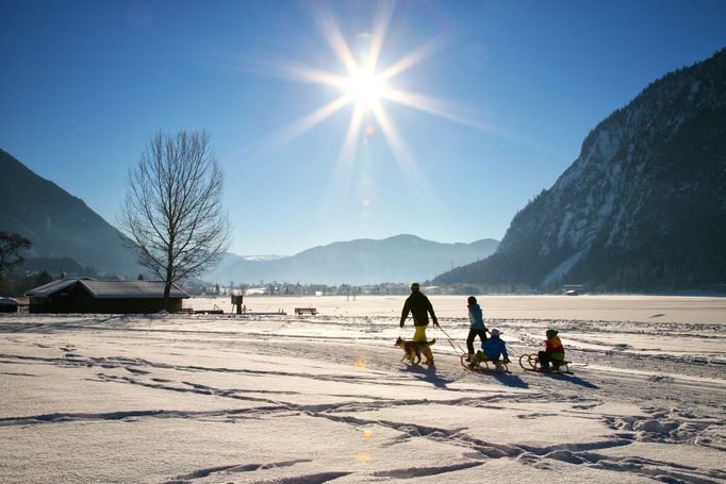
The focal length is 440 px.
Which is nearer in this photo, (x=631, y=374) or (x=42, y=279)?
(x=631, y=374)

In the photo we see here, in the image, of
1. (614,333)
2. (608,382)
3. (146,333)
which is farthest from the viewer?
(614,333)

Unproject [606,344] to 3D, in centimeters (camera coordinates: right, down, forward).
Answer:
(1043, 438, 1880)

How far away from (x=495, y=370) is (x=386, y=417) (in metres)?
6.53

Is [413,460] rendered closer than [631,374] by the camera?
Yes

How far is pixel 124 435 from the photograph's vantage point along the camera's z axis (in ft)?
16.3

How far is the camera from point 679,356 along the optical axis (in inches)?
579

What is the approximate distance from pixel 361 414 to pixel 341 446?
1530 millimetres

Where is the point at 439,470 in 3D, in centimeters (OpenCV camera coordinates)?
(74, 222, 425)

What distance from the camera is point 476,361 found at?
11.9 m

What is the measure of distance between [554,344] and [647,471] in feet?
26.4

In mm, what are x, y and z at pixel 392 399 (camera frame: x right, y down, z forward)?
(504, 2710, 7539)

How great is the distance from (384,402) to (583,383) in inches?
221

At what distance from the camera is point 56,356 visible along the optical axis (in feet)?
35.5

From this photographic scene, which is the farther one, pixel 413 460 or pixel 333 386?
pixel 333 386

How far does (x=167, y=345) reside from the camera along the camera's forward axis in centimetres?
1484

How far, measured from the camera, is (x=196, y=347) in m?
14.5

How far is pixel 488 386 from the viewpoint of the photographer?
30.9 ft

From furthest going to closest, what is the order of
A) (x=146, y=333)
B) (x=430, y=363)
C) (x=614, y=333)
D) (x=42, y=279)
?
1. (x=42, y=279)
2. (x=614, y=333)
3. (x=146, y=333)
4. (x=430, y=363)

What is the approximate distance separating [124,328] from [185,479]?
69.3 feet

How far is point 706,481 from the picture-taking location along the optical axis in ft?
13.8

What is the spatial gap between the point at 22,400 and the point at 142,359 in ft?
16.2

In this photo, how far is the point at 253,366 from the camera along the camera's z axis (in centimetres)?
1064
